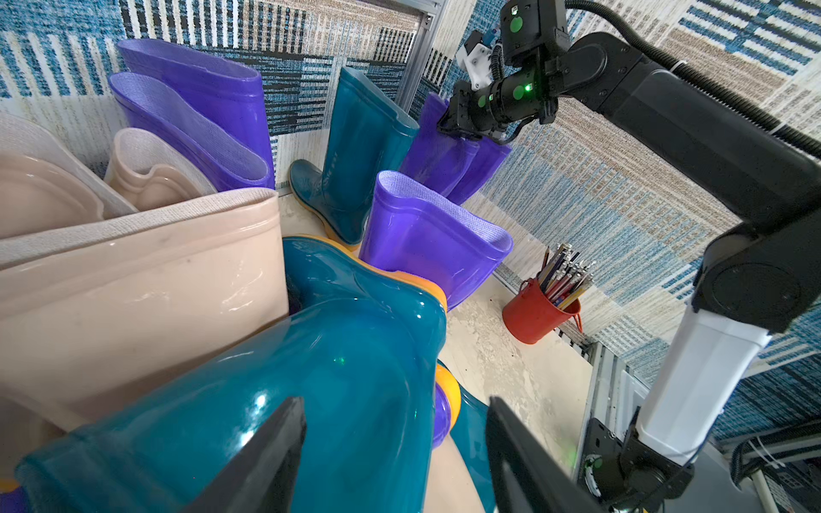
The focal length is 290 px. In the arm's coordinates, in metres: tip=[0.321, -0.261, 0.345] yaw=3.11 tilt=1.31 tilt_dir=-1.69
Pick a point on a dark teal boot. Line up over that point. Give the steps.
Dark teal boot: pixel (349, 355)
Spot straight below the gripper: (349, 468)
Offset right in the image ≈ -0.005 m
Offset up in the image ≈ 0.064 m
Image right, in the arm's axes = (cos(yaw), sin(yaw)) = (cos(3.11), sin(3.11)) = (-1.000, 0.032)
Image up, in the arm's axes = (-sin(yaw), cos(yaw)) = (-0.032, -1.000)
Move = offset right × image right + offset up × image up = -0.005 × (-1.000, 0.032) + 0.064 × (-0.032, -1.000) = (0.003, -0.064) m
New position = tip + move = (0.321, -0.261) + (0.003, -0.064) = (0.324, -0.325) m
Distance to move = √(0.003² + (-0.064)²) = 0.064 m
Lined up to begin with (within 0.02 m)? 0.064 ≥ 0.02, so no
